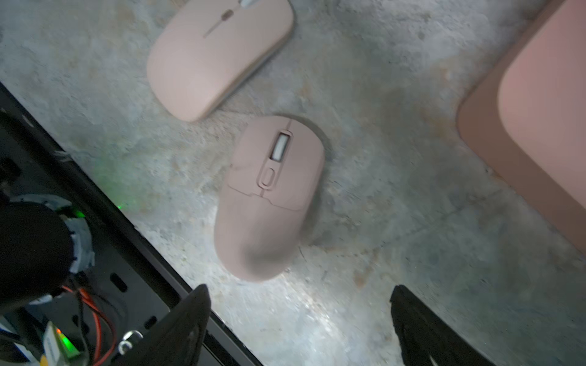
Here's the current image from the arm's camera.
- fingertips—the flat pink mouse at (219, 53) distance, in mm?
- Distance from the claw tips to the flat pink mouse at (219, 53) is estimated at 144 millimetres.
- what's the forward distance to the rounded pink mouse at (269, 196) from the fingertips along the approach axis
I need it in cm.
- For the fingertips to be even with the rounded pink mouse at (269, 196), the arm must advance 4.4 centimetres.
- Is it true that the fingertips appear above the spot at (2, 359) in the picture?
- Yes.
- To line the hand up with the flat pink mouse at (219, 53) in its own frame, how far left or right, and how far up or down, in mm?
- The sideways and vertical offset from the gripper's axis to the flat pink mouse at (219, 53) is 52 millimetres to the left and 98 millimetres up.
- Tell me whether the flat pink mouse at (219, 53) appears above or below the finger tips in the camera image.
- The flat pink mouse at (219, 53) appears above the finger tips in the camera image.
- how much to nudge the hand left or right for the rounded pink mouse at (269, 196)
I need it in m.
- To line the gripper up with the rounded pink mouse at (269, 196), it needs to move 0.016 metres to the left.
